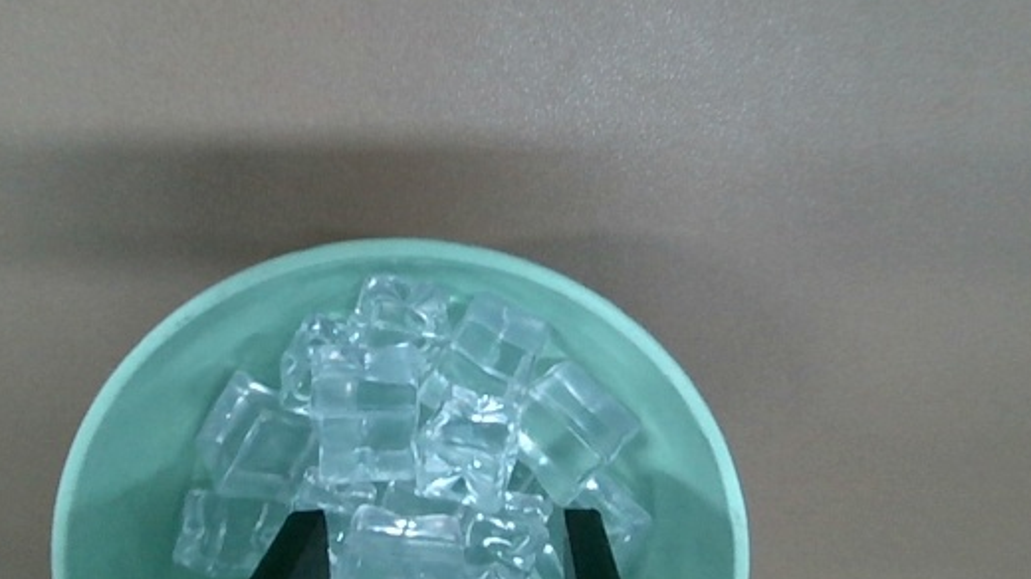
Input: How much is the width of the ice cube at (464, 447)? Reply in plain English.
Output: Measured across, the ice cube at (464, 447) comes to 22 mm.
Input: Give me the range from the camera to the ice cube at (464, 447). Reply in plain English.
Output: In camera coordinates, the ice cube at (464, 447) has a depth of 168 mm.
